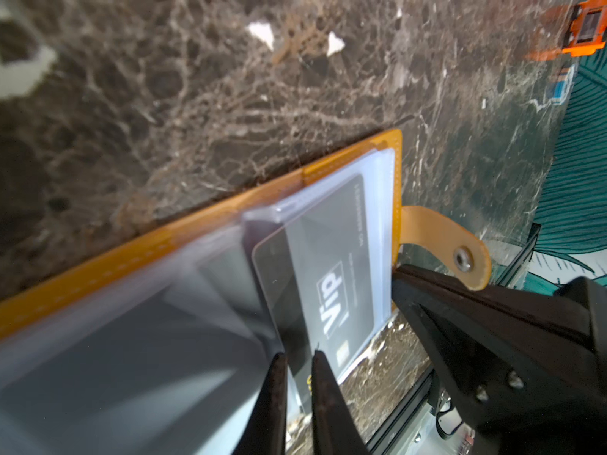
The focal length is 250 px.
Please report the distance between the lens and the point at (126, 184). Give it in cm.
5.8
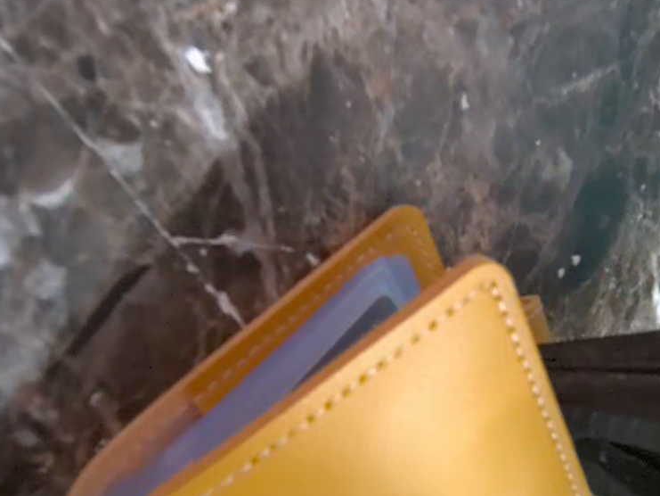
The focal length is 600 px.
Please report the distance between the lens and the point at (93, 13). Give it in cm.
9.8
